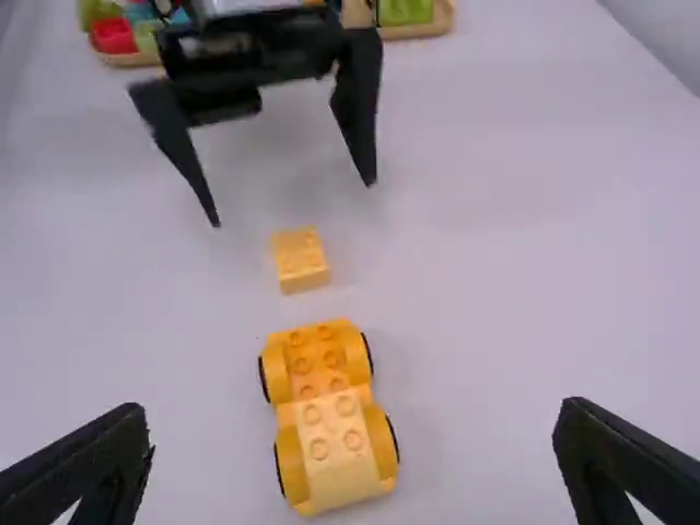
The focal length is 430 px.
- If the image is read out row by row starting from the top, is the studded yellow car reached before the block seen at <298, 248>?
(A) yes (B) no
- B
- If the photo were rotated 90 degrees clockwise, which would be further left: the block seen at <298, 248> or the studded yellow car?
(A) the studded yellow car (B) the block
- A
